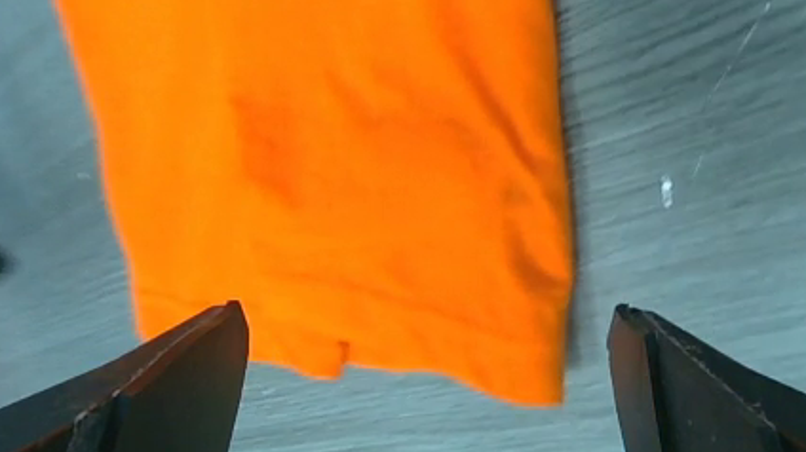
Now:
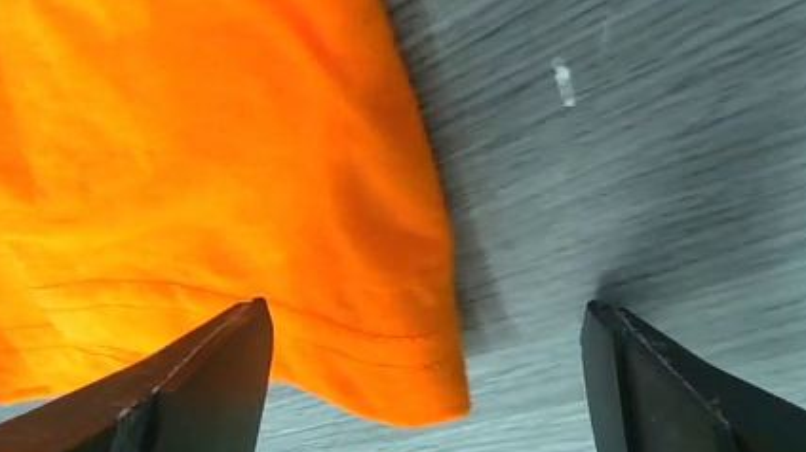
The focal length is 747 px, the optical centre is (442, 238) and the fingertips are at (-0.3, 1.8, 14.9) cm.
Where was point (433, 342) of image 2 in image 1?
[547, 348]
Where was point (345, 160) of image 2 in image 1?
[515, 216]
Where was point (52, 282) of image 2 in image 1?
[272, 272]
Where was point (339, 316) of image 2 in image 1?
[485, 322]
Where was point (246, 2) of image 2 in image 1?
[469, 106]
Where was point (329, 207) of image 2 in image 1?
[493, 244]
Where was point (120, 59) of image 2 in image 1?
[378, 130]
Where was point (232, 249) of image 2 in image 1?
[414, 266]
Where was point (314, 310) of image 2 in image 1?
[466, 316]
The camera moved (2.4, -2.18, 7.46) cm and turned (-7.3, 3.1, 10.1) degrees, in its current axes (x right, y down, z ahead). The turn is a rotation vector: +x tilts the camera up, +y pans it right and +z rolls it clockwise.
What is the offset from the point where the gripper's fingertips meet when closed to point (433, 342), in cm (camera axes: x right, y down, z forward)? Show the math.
Match in image 1: (547, 348)
Lens distortion: small
Corrected for the turn = (547, 348) rotated by (7.3, -3.1, -10.1) degrees = (515, 236)
Parallax in y = 236 - 342 = -106 px
Pixels from centre = 236 - 238 = -2 px
Depth = (focal length * move down - pixels from centre * move ahead) / parallax = (747 * (-2.18) - (-2) * 7.46) / (-106) = (-1628.46 - (-14.92)) / (-106) = -1613.54 / (-106) = 15.2 cm
Right of the camera = (x - centre x) * depth / focal length = (433 - 442) * 15.2 / 747 = -0.2 cm
Down from the camera = (y - centre y) * depth / focal length = (342 - 238) * 15.2 / 747 = 2.1 cm
From the fingertips = (right, down, depth) - fingertips = (-0.2, 2.1, 15.2) - (-0.3, 1.8, 14.9) = (0.1, 0.3, 0.3) cm
If I closed now, would that point be between the fingertips? yes
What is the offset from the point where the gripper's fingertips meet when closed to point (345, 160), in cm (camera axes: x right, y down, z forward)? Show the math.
Match in image 1: (515, 216)
Lens distortion: small
Corrected for the turn = (515, 216) rotated by (7.3, -3.1, -10.1) degrees = (462, 112)
Parallax in x = 462 - 345 = 117 px
Pixels from centre = 462 - 442 = 20 px
Depth = (focal length * move right - pixels from centre * move ahead) / parallax = (747 * 2.4 - 20 * 7.46) / 117 = (1792.8 - 149.2) / 117 = 1643.6 / 117 = 14.0 cm
Right of the camera = (x - centre x) * depth / focal length = (345 - 442) * 14.0 / 747 = -1.8 cm
Down from the camera = (y - centre y) * depth / focal length = (160 - 238) * 14.0 / 747 = -1.5 cm
From the fingertips = (right, down, depth) - fingertips = (-1.8, -1.5, 14.0) - (-0.3, 1.8, 14.9) = (-1.5, -3.3, -0.9) cm
If I closed now, would that point be between the fingertips? no
